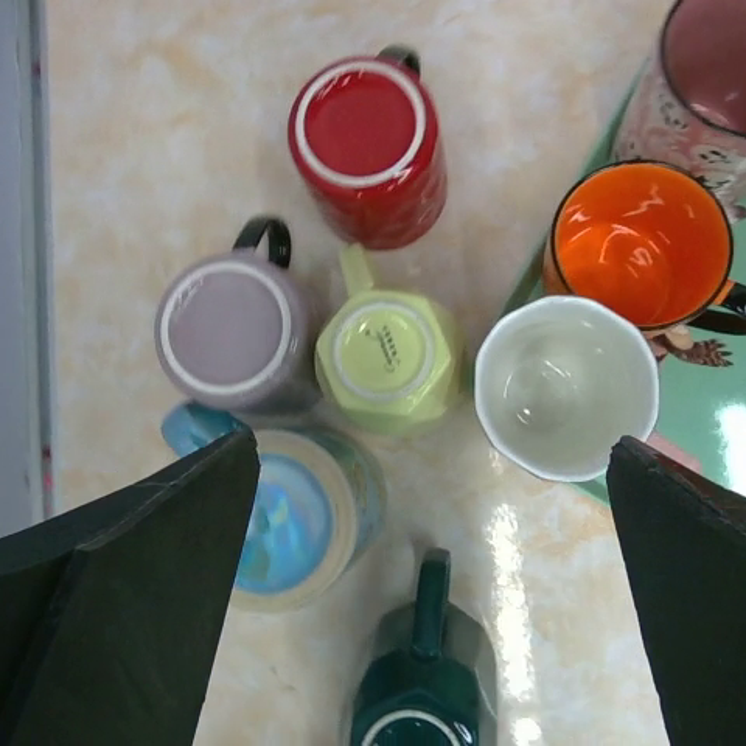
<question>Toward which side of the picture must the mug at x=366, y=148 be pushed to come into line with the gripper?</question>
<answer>Right</answer>
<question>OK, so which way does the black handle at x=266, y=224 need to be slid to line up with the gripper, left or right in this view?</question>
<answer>Right</answer>
